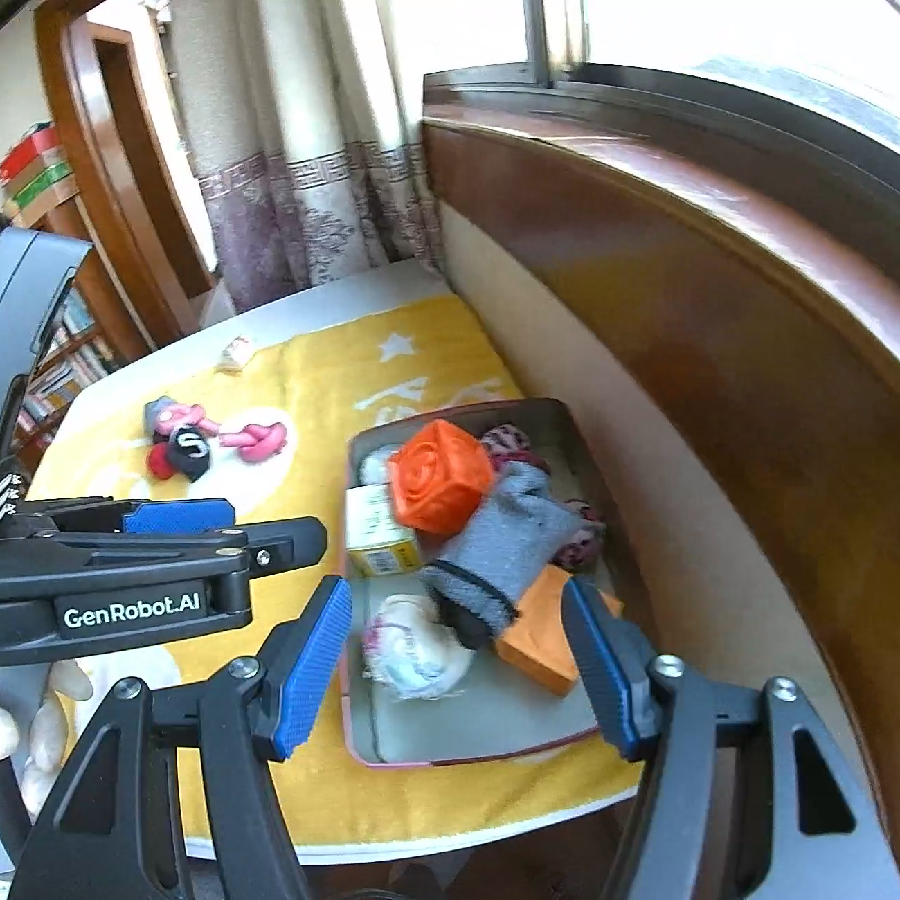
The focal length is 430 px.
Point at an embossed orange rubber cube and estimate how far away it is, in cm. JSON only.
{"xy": [442, 473], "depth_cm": 26.0}
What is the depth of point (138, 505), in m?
0.15
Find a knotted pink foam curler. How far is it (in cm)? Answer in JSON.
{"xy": [257, 442], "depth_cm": 40.4}
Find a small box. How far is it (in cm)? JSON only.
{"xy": [380, 545], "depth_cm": 27.4}
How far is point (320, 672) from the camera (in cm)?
8.8
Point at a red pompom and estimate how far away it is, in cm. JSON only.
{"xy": [157, 457], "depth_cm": 38.4}
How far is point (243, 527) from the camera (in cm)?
12.7
